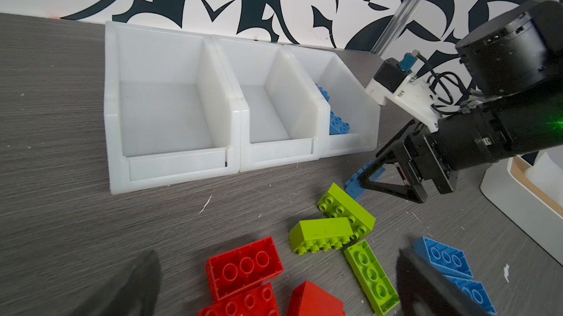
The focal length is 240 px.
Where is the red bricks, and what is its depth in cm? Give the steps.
Position in the image: (243, 268)
Edge pixels: (208, 281), (278, 255)
Apparent size = sqrt((278 - 208)**2 + (281 - 255)**2) = 75 px
Physical size ~ 6.7 cm
Distance from the camera = focal length * physical size / apparent size = 240 * 6.7 / 75 = 21.4 cm
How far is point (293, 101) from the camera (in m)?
0.366
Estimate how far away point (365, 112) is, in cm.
40.4
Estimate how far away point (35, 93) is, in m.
0.277
